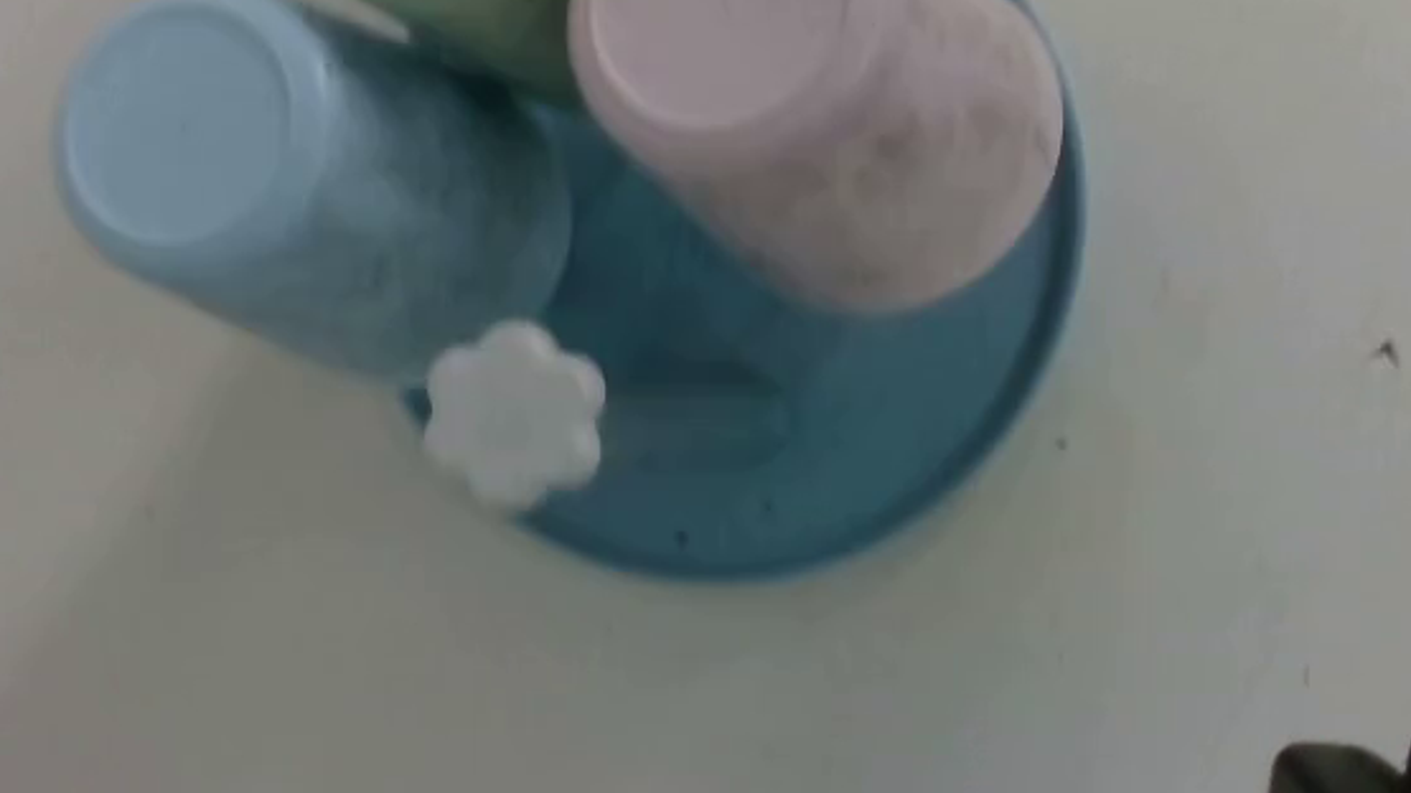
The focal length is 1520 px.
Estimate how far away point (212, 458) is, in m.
0.442
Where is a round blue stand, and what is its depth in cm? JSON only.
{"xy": [781, 435], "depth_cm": 38.9}
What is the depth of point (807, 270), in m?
0.289
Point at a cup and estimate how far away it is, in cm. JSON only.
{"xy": [359, 202], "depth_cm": 27.5}
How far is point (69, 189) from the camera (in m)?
0.271
